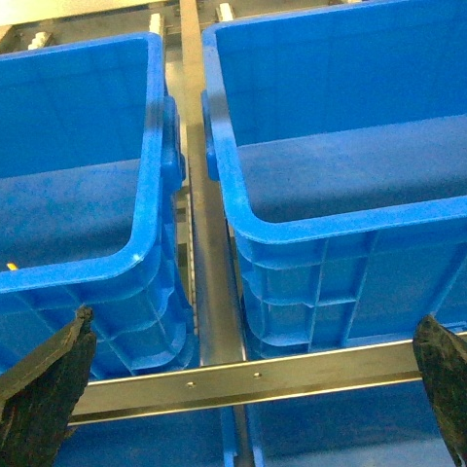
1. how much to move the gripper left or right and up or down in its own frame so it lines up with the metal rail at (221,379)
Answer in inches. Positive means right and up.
-0.3, -7.7
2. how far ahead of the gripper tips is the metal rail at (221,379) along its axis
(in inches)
5.9
